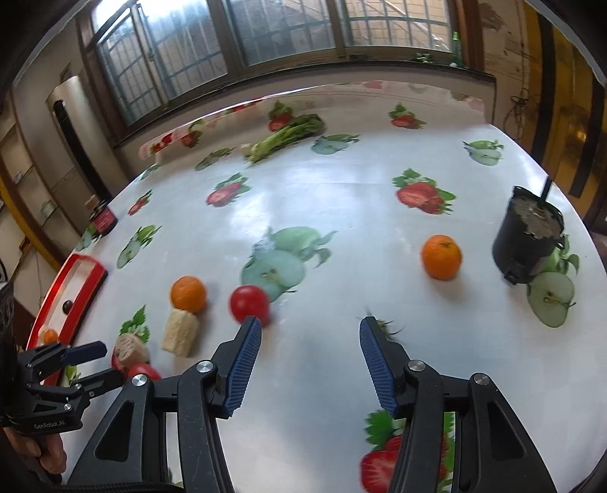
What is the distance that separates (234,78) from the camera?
1041mm

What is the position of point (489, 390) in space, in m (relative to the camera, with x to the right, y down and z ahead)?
(0.063, 0.046, 0.054)

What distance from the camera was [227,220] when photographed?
0.273 meters

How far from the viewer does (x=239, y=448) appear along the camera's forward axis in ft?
0.381

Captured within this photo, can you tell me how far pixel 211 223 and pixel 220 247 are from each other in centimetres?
5.5

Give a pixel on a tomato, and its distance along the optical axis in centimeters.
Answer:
(249, 303), 16.0 centimeters

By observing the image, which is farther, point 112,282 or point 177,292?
point 112,282

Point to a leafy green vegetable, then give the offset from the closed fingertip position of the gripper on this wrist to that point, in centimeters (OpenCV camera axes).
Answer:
[286,137], offset (-4.2, -26.2, 25.1)

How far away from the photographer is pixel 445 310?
0.152m

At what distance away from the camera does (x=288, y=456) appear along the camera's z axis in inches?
4.32

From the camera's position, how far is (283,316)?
178 mm

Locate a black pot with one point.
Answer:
[529,243]

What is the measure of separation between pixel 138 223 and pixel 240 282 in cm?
30.4

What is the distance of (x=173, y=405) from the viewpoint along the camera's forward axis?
61mm

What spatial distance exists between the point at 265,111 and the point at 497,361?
0.584m

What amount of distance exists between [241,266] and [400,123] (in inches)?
16.13

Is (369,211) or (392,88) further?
(392,88)

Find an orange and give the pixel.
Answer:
[442,257]

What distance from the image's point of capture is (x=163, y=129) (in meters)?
1.265

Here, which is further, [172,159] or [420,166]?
[172,159]

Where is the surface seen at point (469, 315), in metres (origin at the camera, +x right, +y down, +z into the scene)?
(0.121, 0.041, 0.144)
